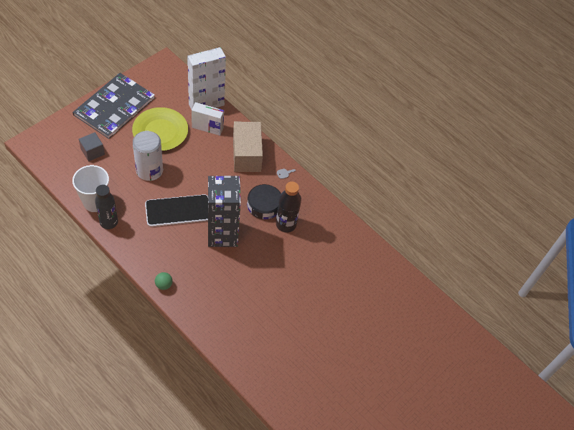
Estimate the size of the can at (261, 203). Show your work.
Actual span ≈ 8.8 cm
Endpoints: (259, 218), (266, 184)
Span in the image = √((266 - 259)² + (218 - 184)²) = 35 px
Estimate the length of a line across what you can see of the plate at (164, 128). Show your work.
Actual span ≈ 13.8 cm
Endpoints: (138, 115), (184, 138)
Span in the image = √((184 - 138)² + (138 - 115)²) = 51 px
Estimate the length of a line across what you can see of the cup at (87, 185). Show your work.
Actual span ≈ 9.0 cm
Endpoints: (81, 200), (97, 166)
Span in the image = √((97 - 81)² + (200 - 166)²) = 38 px
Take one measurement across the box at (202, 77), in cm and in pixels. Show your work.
Actual span ≈ 9.5 cm
Endpoints: (188, 78), (224, 77)
Span in the image = √((224 - 188)² + (78 - 77)²) = 36 px
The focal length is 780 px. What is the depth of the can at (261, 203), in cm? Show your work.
Distance from the camera = focal length · actual span / span in the image = 780 · 8.8 / 35 = 196.1 cm
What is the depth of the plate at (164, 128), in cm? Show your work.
Distance from the camera = focal length · actual span / span in the image = 780 · 13.8 / 51 = 211.1 cm
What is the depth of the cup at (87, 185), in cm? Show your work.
Distance from the camera = focal length · actual span / span in the image = 780 · 9.0 / 38 = 184.7 cm
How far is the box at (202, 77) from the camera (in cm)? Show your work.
Distance from the camera = focal length · actual span / span in the image = 780 · 9.5 / 36 = 205.8 cm
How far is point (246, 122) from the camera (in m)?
1.965
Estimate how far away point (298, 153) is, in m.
2.946
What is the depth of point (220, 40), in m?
3.223
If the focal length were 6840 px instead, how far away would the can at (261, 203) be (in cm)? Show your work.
Distance from the camera = focal length · actual span / span in the image = 6840 · 8.8 / 35 = 1719.8 cm
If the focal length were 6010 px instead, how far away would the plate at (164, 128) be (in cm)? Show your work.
Distance from the camera = focal length · actual span / span in the image = 6010 · 13.8 / 51 = 1626.2 cm
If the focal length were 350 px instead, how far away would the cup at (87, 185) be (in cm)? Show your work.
Distance from the camera = focal length · actual span / span in the image = 350 · 9.0 / 38 = 82.9 cm
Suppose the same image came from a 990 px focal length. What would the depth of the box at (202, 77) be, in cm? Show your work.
Distance from the camera = focal length · actual span / span in the image = 990 · 9.5 / 36 = 261.2 cm
